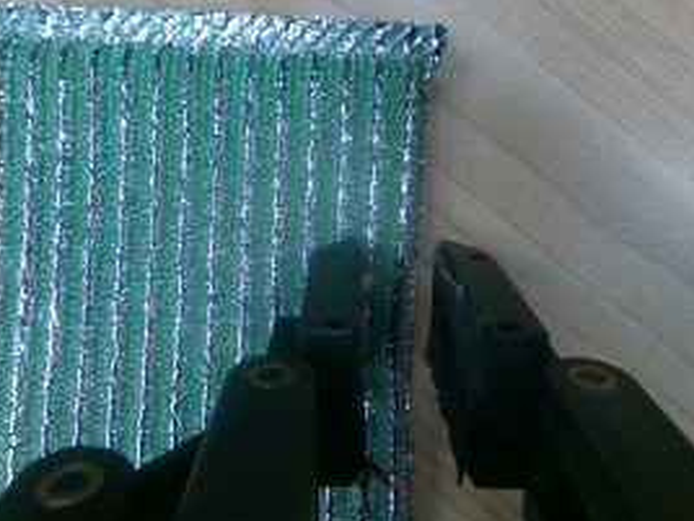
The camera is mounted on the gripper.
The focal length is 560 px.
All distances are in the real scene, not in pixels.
How distant is the spot at <413, 296> from the spot at <570, 50>?
around 65 mm
Depth estimate for the spot at <495, 180>, please.
around 121 mm
Camera distance of the spot at <413, 296>?
around 103 mm
Can you tell how far the spot at <570, 50> is from the camera?
around 121 mm
What distance separates the spot at <506, 42> from the camera?
around 122 mm
In the actual world, the spot at <589, 312> is how far from the spot at <288, 200>?
around 67 mm
Report the depth value at the spot at <589, 312>.
around 119 mm
